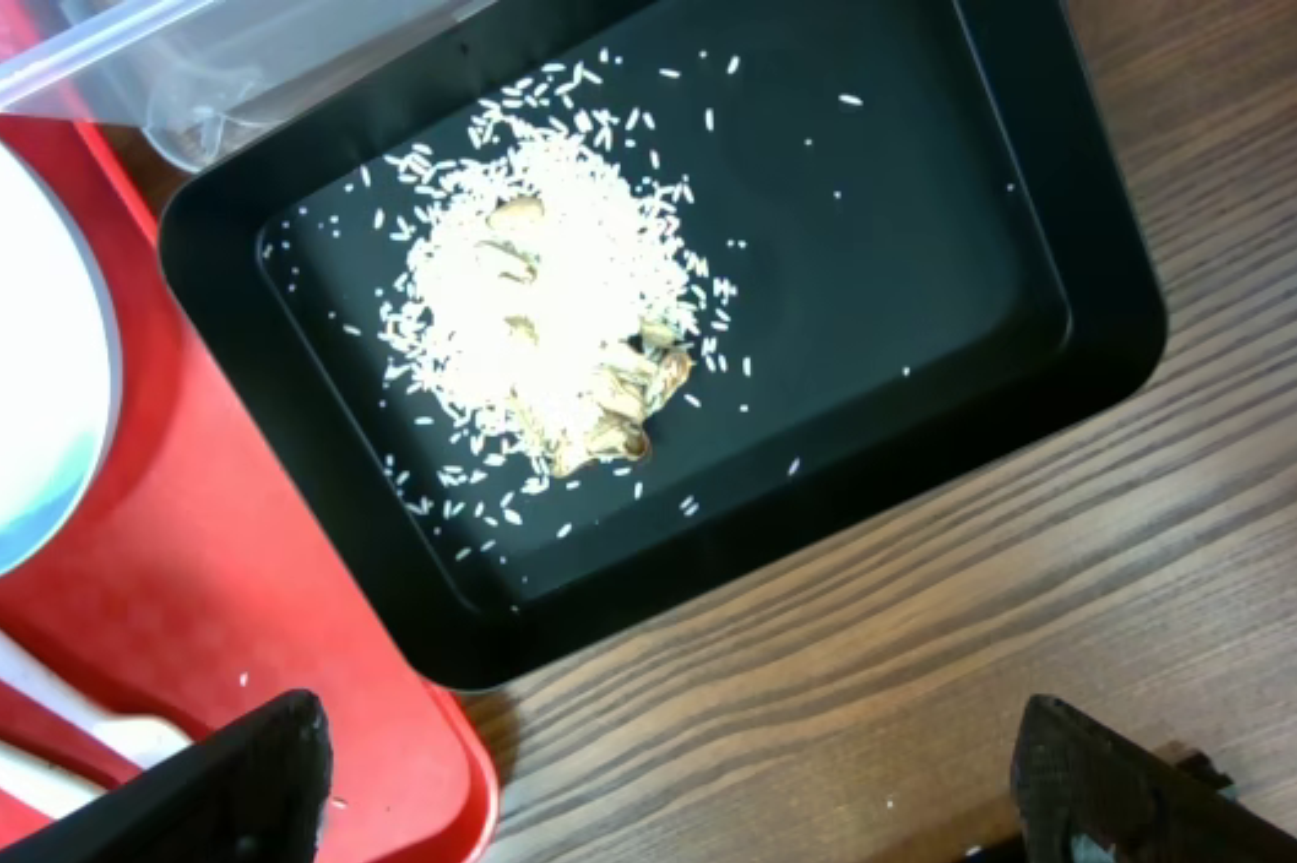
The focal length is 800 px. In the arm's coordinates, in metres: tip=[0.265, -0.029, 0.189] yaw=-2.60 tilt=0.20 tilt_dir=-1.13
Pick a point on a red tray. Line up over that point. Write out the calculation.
Red tray: pixel (190, 609)
Going straight down, the gripper lands at: (661, 415)
Gap right in the image: about -0.182 m
Gap up in the image: about -0.078 m
Image right, in the arm's axes = (cos(yaw), sin(yaw)) = (cos(-2.60), sin(-2.60)) = (-0.857, -0.516)
Image up, in the arm's axes = (-sin(yaw), cos(yaw)) = (0.516, -0.857)
Move = gap right * image right + gap up * image up = -0.182 * (-0.857, -0.516) + (-0.078) * (0.516, -0.857) = (0.116, 0.161) m
New position = tip + move = (0.265, -0.029) + (0.116, 0.161) = (0.381, 0.132) m
Distance to move = sqrt(0.116^2 + 0.161^2) = 0.198 m
Lined up before moving (within 0.02 m)? 0.198 >= 0.02, so no
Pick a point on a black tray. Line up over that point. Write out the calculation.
Black tray: pixel (947, 310)
Going straight down, the gripper lands at: (661, 415)
Gap right in the image: about 0.099 m
Gap up in the image: about 0.037 m
Image right, in the arm's axes = (cos(yaw), sin(yaw)) = (cos(-2.60), sin(-2.60)) = (-0.857, -0.516)
Image up, in the arm's axes = (-sin(yaw), cos(yaw)) = (0.516, -0.857)
Move = gap right * image right + gap up * image up = 0.099 * (-0.857, -0.516) + 0.037 * (0.516, -0.857) = (-0.066, -0.083) m
New position = tip + move = (0.265, -0.029) + (-0.066, -0.083) = (0.199, -0.112) m
Distance to move = sqrt((-0.066)^2 + (-0.083)^2) = 0.106 m
Lined up before moving (within 0.02 m)? 0.106 >= 0.02, so no
